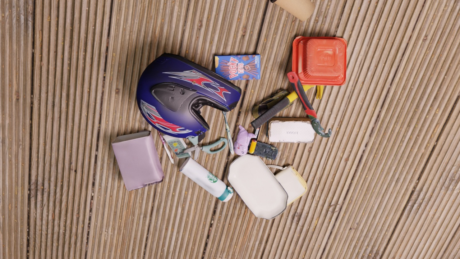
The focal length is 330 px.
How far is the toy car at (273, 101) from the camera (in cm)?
118.1
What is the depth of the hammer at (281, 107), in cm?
113.5
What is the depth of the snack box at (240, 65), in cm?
114.1
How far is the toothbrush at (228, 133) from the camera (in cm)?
122.7
